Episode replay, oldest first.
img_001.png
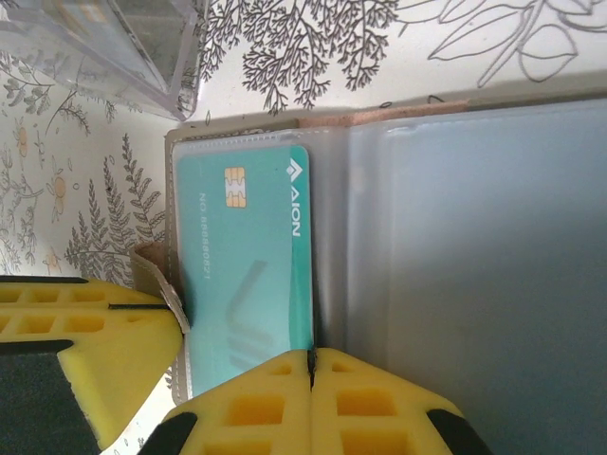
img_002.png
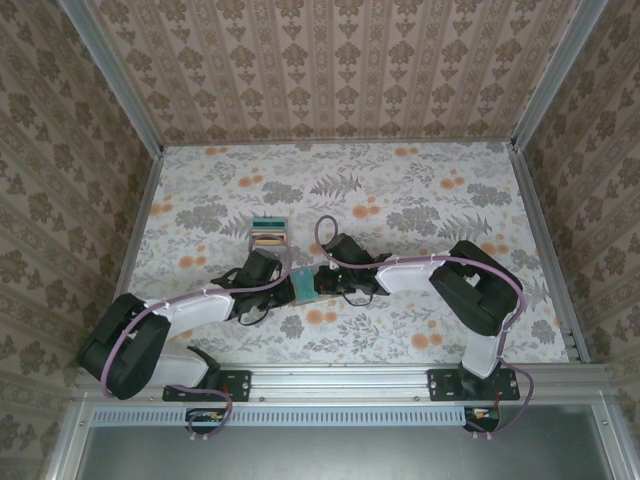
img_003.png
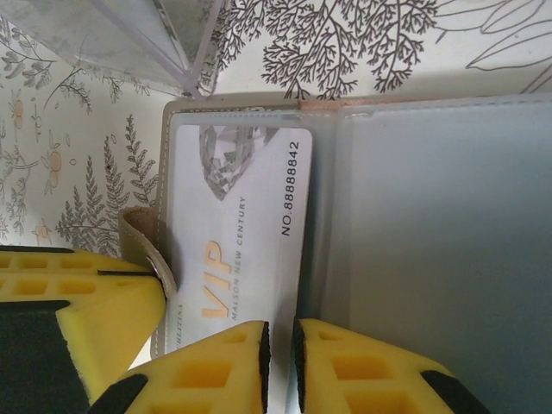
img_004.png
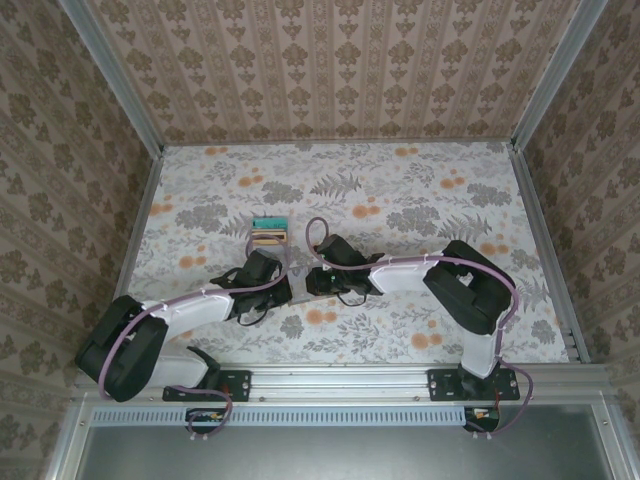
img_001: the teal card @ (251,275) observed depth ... 0.10m
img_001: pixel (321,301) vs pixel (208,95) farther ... Pixel (208,95)
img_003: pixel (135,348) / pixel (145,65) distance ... 0.10m
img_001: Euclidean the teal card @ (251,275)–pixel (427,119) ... 0.06m
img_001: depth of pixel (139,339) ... 0.11m
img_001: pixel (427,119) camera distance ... 0.08m
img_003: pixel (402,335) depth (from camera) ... 0.08m
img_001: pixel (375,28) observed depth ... 0.09m
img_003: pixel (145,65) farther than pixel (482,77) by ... 0.05m
